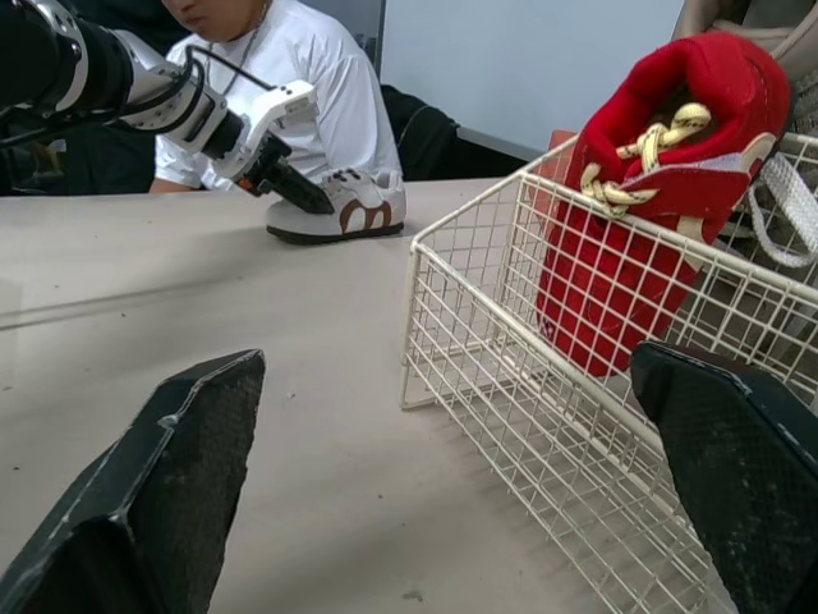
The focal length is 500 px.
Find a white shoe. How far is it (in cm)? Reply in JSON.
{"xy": [371, 205], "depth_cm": 51.3}
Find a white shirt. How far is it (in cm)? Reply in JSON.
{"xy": [302, 44], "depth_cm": 86.3}
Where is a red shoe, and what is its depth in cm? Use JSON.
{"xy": [680, 175], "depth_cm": 18.6}
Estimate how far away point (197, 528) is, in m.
0.069
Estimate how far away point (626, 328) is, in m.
0.227
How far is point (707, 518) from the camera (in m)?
0.077
